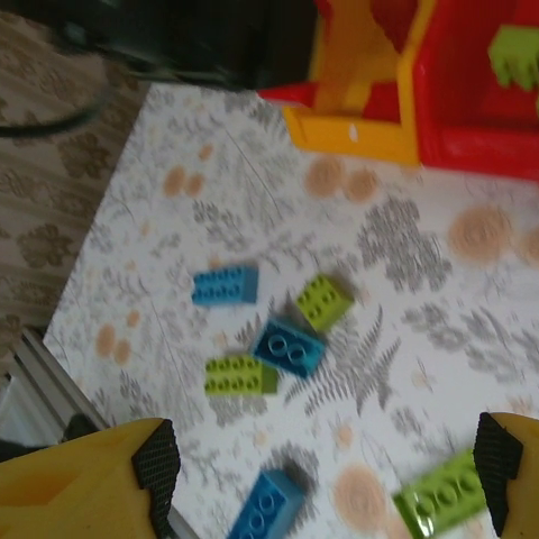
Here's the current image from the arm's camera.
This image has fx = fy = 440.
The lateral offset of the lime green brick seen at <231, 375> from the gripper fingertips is 7.3 cm to the left.
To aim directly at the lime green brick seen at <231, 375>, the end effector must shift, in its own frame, down.
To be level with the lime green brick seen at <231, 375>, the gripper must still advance 22.0 cm.
